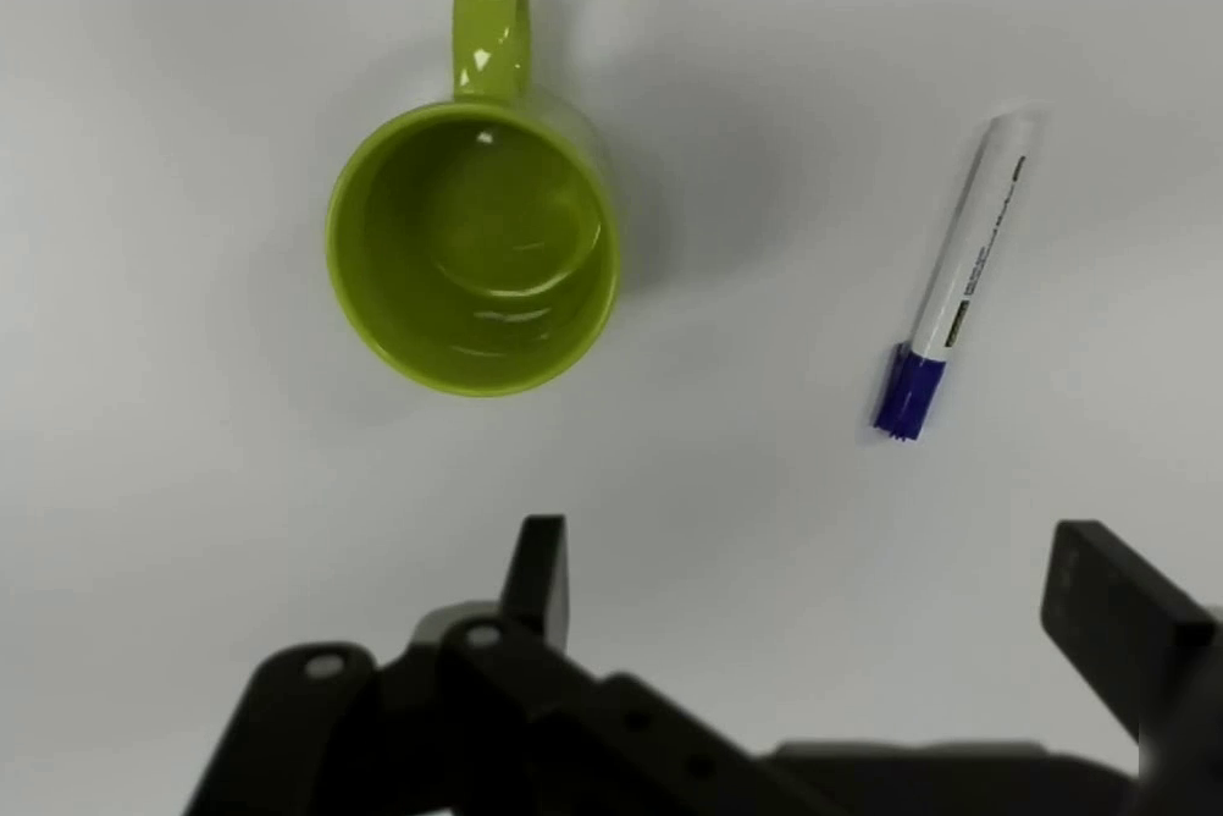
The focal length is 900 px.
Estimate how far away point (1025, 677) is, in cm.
45.9
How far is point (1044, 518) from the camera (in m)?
0.415
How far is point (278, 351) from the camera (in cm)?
37.1
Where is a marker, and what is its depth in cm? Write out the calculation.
Position in the image: (924, 352)
Edge pixels: (891, 434), (1024, 110)
Size in pixels = √((1024 − 891)² + (434 − 110)²) = 350 px
Actual size ≈ 13.3 cm
Distance from the camera = focal length × actual size / size in pixels = 900 × 13.3 / 350 = 34.2 cm
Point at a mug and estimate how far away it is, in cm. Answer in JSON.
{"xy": [474, 221], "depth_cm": 34.1}
